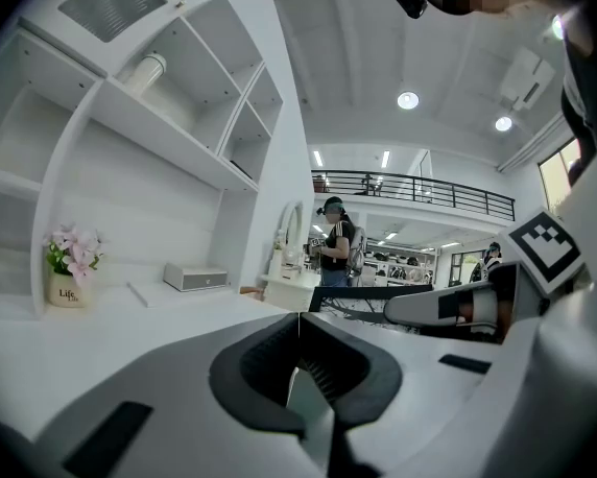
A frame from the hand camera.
Check the photo: how much farther is the spot at 269,213 than the spot at 184,233? Reply in plain English. -> I'd say 0.71 m.
Check the photo: how much farther is the spot at 352,161 than the spot at 405,215? Reply in plain English. -> I'd say 1.26 m.
Check the photo: how much farther is the spot at 442,216 than the spot at 281,181? Reply in plain English. -> I'd say 1.88 m.
What distance separates the spot at 287,206 from the camera? Reply in plain English. -> I'd estimate 1.62 m.
how far between the spot at 184,233 and the spot at 405,215
Reply in plain English. -> 4.49 m
How much distance lies between the spot at 281,181 and the spot at 442,216, point to point? Reply in plain English. -> Somewhere around 4.40 m.
